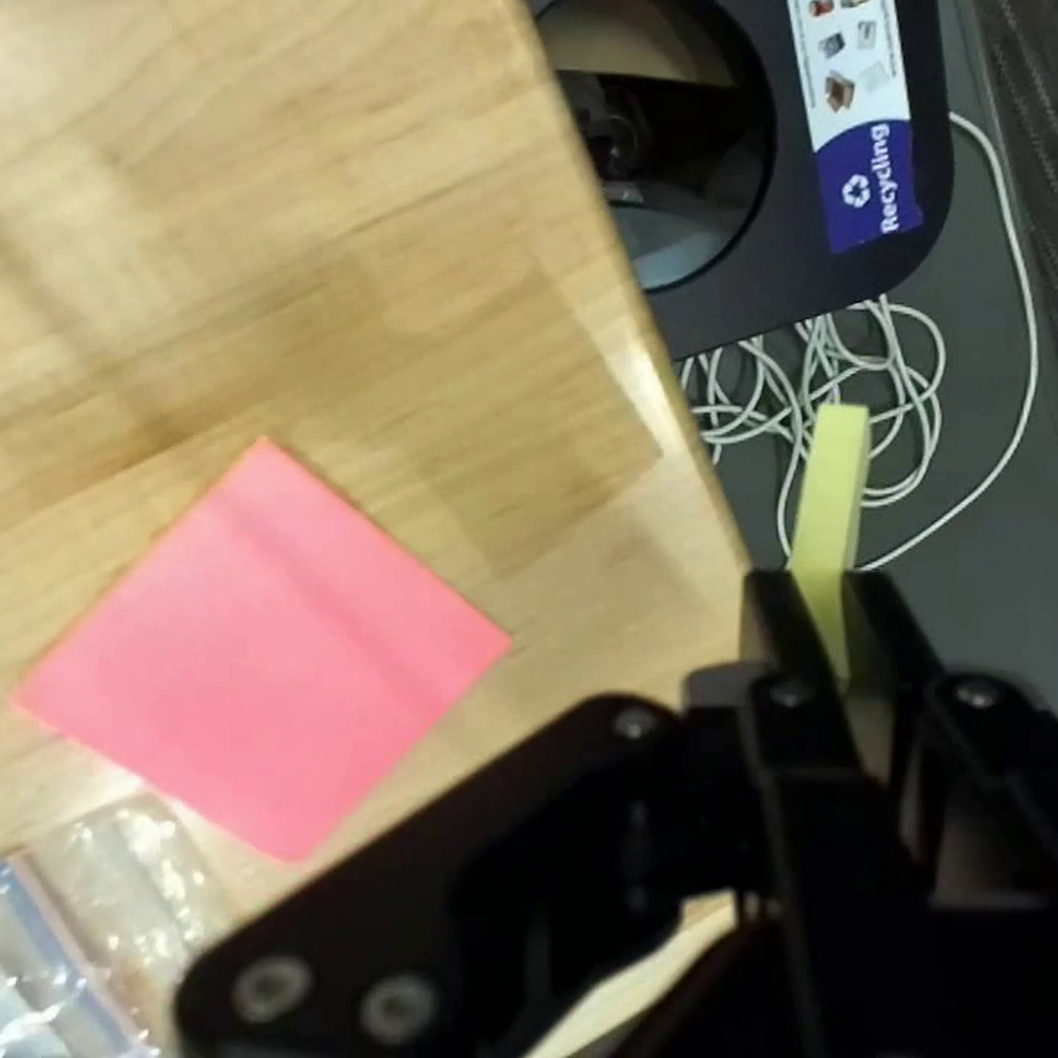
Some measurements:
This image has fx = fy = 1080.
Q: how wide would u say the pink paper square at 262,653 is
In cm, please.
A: Roughly 7.8 cm.
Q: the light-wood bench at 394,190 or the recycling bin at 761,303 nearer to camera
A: The light-wood bench.
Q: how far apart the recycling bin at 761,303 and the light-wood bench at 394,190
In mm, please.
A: Roughly 562 mm.
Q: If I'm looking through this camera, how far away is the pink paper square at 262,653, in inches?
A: Roughly 9.6 in.
